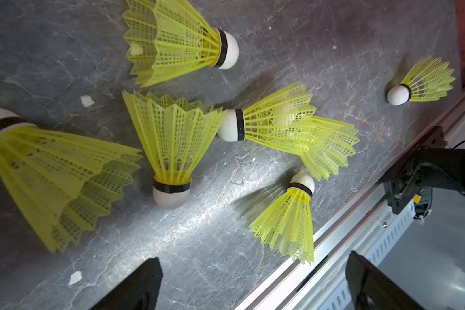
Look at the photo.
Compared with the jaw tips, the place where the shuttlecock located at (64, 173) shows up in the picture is higher.
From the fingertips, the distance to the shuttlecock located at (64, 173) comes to 100 millimeters.
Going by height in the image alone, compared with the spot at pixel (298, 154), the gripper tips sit lower.
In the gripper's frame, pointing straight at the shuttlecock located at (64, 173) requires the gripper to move up.
